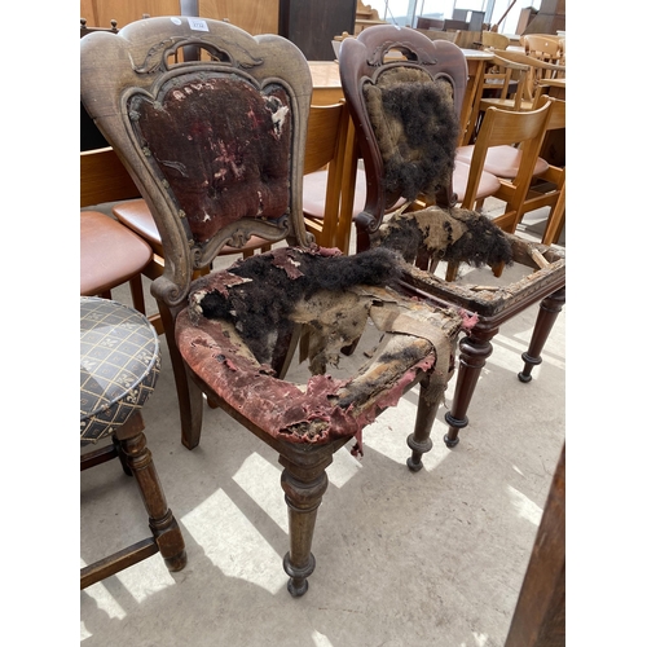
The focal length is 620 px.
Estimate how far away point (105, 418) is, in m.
0.838
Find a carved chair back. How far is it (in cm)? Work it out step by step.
Position in the image: (202, 133)
Edge pixels: (158, 20), (243, 242)
Span in the image = √((243 - 158)² + (242 - 20)²) = 238 px
Real span ≈ 39.7 cm
Distance = focal length × real span / span in the image = 620 × 39.7 / 238 = 103.4 cm
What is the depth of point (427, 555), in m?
1.136
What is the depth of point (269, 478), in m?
1.252
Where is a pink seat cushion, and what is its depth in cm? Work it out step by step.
Position in the image: (150, 230)
Edge pixels: (113, 212), (268, 245)
Span in the image = √((268 - 113)² + (245 - 212)²) = 158 px
Real span ≈ 34.9 cm
Distance = focal length × real span / span in the image = 620 × 34.9 / 158 = 136.9 cm
